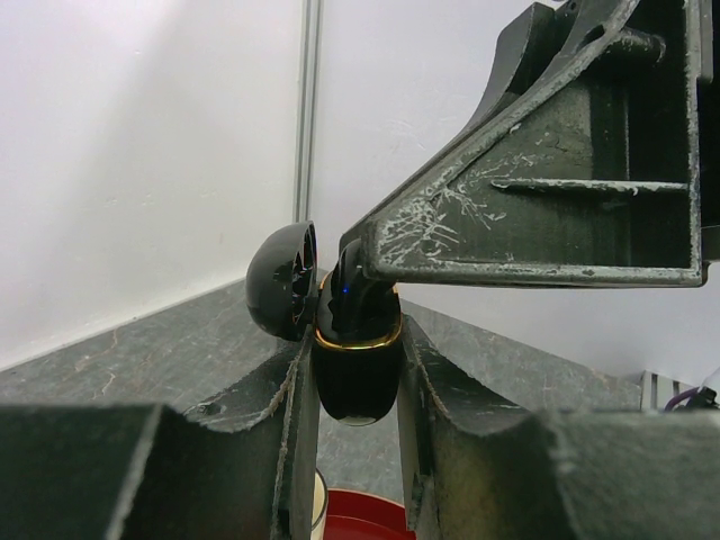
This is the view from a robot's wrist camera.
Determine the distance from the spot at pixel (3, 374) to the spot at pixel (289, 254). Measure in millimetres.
638 mm.
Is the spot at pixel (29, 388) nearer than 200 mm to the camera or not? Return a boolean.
False
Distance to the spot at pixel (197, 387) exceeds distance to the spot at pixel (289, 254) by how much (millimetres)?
463 mm.
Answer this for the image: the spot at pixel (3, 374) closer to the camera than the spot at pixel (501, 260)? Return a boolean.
False
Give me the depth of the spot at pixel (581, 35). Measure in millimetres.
118 mm.
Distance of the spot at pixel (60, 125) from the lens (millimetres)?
562 mm.
